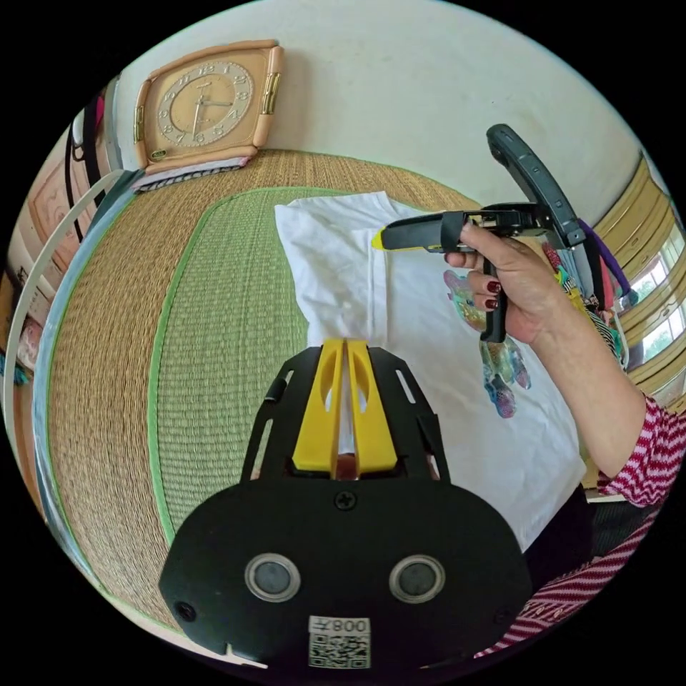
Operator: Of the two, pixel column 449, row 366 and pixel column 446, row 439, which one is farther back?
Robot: Pixel column 449, row 366
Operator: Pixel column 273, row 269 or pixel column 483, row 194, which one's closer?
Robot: Pixel column 273, row 269
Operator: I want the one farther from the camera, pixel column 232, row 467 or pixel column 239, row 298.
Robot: Pixel column 239, row 298
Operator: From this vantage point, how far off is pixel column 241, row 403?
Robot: Around 176mm
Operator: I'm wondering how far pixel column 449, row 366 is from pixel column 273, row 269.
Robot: Around 266mm
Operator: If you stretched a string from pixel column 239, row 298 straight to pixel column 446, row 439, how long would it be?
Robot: Around 298mm
